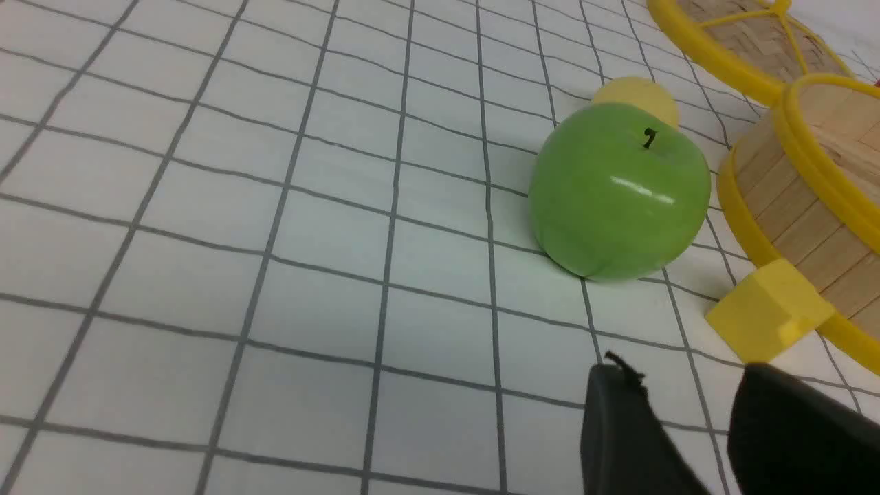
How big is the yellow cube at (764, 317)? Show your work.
True size ~ 4.7 cm
Opposite edges: (731, 347), (807, 280)
Apparent size = sqrt((807 - 731)**2 + (347 - 280)**2) = 101 px
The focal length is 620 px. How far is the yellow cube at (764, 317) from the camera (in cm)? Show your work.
Depth = focal length * true size / apparent size = 620 * 4.7 / 101 = 28.9 cm
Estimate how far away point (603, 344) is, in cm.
27.0
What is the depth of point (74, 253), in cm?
21.0
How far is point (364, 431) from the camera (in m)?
0.20
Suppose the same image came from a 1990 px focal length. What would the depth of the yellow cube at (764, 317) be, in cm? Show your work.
Depth = focal length * true size / apparent size = 1990 * 4.7 / 101 = 92.6 cm
